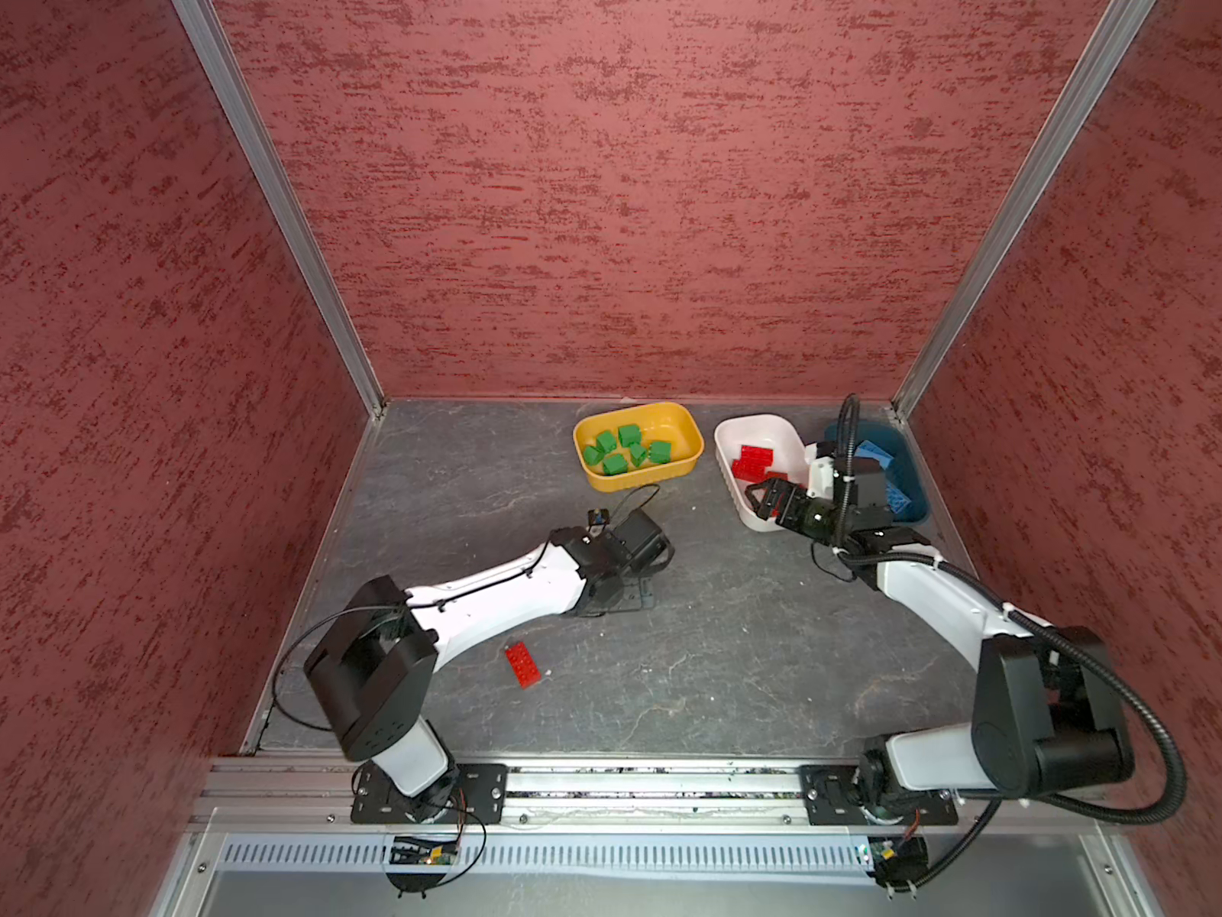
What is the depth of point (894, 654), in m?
0.889
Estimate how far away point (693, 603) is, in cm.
94.4
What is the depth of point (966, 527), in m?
1.065
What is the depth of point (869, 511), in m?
0.698
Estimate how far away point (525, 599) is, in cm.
53.4
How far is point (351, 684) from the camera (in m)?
0.459
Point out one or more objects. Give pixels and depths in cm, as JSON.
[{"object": "red lego brick long", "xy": [526, 671], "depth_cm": 85.3}]
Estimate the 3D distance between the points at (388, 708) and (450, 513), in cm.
63.8
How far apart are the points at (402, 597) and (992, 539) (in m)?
0.998
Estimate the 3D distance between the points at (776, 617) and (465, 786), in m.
0.538
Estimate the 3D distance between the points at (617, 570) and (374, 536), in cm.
60.7
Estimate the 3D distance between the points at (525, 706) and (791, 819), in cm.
39.9
